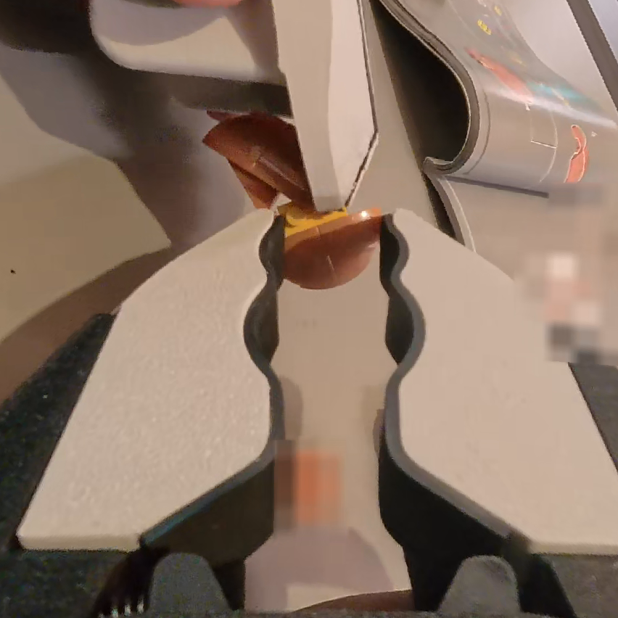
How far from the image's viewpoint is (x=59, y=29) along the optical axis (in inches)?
6.97

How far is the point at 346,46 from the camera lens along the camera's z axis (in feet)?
0.388

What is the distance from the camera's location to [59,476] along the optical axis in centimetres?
7.2

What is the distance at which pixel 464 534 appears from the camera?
0.226ft

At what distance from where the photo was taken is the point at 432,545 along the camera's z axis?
0.074 m

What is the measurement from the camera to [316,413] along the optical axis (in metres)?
0.185

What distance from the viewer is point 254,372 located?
0.085 m

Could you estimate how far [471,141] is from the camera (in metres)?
0.234
